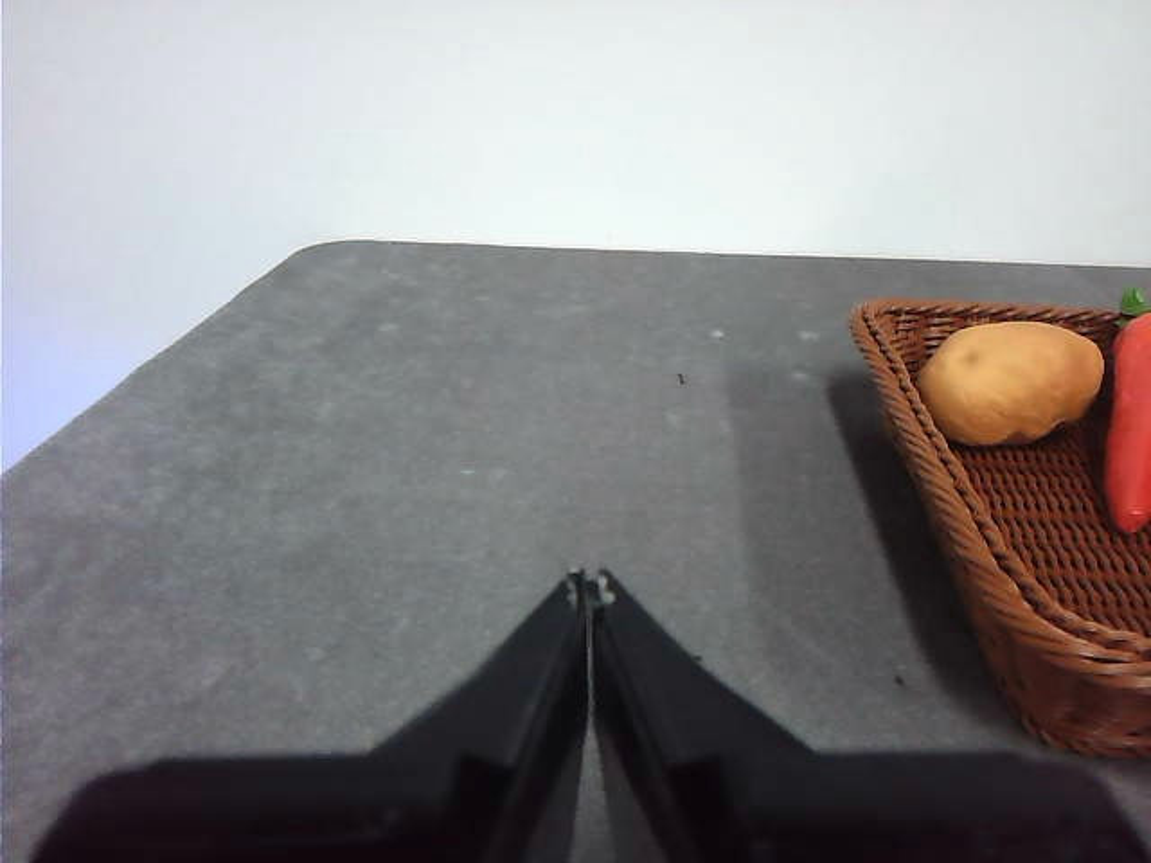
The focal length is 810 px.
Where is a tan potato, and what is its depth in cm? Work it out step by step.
Position in the image: (1000, 382)
Endpoints: (1008, 322), (1014, 442)
Size in the image = sqrt((1014 - 1008)^2 + (442 - 322)^2) = 120 px
True size ≈ 5.9 cm
Distance = focal length * true size / size in the image = 810 * 5.9 / 120 = 39.8 cm
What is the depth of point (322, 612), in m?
0.32
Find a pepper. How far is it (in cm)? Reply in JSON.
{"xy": [1121, 486], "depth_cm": 35.3}
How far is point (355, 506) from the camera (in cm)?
37.9
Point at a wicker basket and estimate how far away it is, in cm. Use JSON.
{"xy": [1072, 637], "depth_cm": 23.0}
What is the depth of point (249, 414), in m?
0.45
